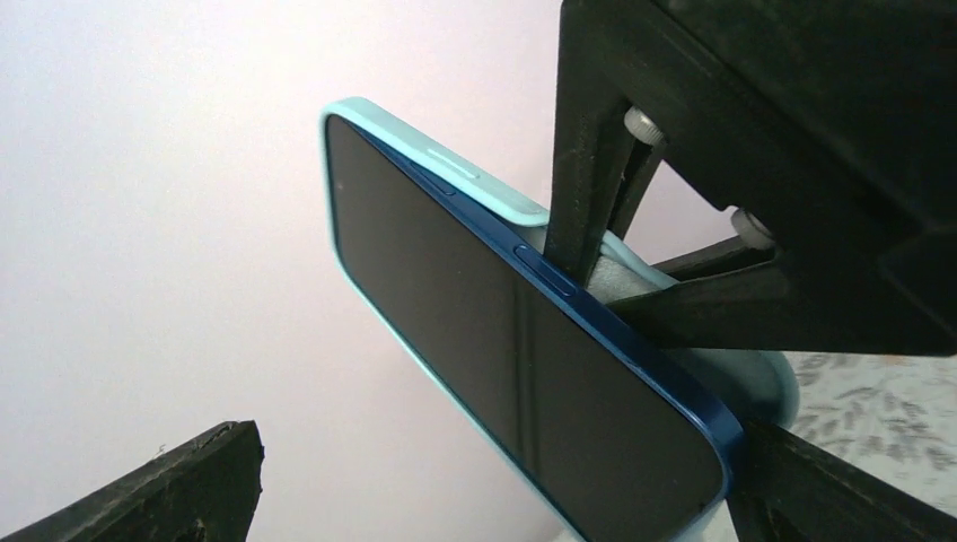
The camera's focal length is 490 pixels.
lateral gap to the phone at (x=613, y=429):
26mm to the right
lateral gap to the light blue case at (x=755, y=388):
50mm to the right
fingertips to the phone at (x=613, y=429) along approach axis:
8mm
